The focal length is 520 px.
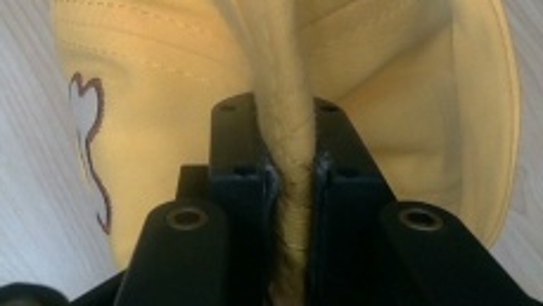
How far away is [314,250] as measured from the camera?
0.086 metres

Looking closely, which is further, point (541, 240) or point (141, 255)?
point (541, 240)

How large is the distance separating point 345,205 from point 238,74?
0.059 m

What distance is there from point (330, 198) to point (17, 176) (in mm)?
259

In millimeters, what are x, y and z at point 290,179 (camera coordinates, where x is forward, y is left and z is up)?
(90, -3, -4)

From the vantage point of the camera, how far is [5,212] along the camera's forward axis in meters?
0.285

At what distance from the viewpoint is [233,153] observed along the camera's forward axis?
8.6 cm

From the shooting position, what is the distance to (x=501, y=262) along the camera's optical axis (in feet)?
1.103

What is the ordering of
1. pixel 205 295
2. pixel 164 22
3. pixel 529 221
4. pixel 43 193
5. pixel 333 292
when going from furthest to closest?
pixel 529 221
pixel 43 193
pixel 164 22
pixel 333 292
pixel 205 295

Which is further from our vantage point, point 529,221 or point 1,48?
point 529,221

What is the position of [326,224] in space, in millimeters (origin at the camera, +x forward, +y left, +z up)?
(82, -8, -11)

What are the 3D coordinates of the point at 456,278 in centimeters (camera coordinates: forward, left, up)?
(6.5, -2.2, -1.5)

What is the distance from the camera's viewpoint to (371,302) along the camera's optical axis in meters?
0.082

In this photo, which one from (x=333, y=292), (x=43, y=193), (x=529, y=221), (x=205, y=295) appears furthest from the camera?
(x=529, y=221)

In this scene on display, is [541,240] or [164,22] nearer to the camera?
[164,22]

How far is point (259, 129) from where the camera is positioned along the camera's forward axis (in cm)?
9.6

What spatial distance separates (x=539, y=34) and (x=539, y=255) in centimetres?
14.3

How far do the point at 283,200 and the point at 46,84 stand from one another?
249 mm

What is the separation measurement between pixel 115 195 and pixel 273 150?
72mm

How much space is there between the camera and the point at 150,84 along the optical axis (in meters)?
0.138

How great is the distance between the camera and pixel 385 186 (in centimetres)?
8.1

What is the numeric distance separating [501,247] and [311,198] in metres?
0.286

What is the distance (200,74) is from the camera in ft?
0.440
